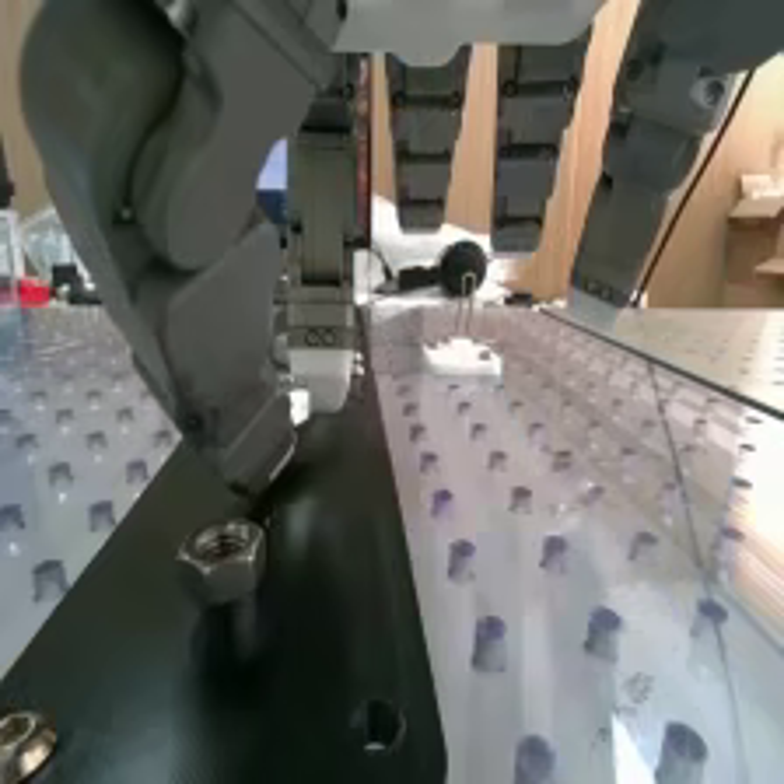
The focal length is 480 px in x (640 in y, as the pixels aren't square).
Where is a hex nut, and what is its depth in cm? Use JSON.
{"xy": [218, 561], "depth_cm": 7.6}
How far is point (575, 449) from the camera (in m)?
0.179
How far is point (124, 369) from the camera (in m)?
0.265
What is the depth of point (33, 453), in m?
0.168
